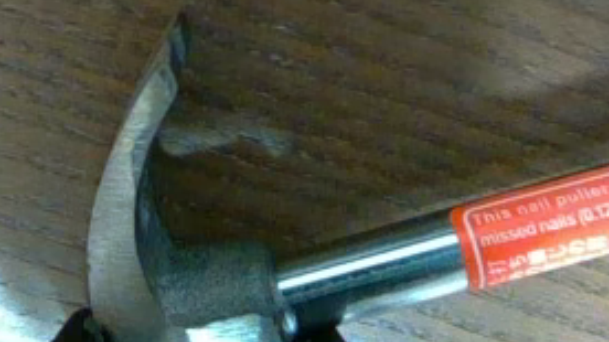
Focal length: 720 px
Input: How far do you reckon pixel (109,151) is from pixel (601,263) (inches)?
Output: ~2.7in
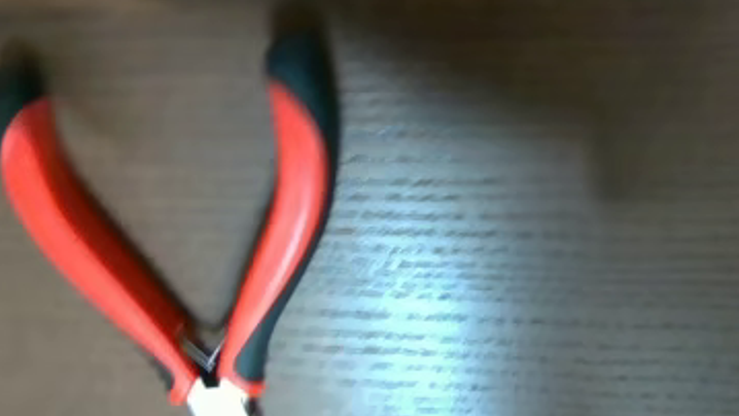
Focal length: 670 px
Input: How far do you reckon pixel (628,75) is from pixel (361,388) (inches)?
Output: ~3.7in
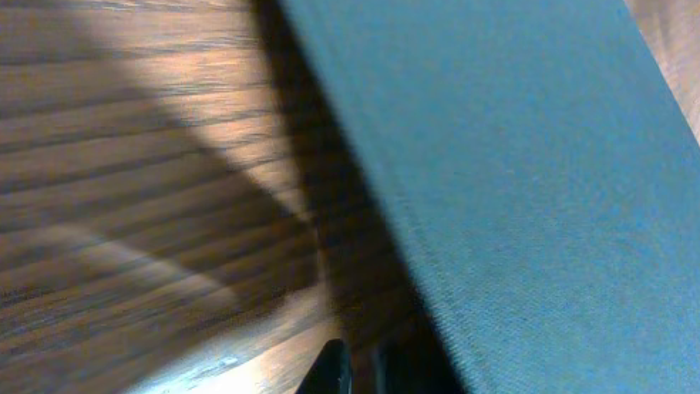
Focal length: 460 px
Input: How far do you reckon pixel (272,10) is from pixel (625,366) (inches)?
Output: ~4.5in
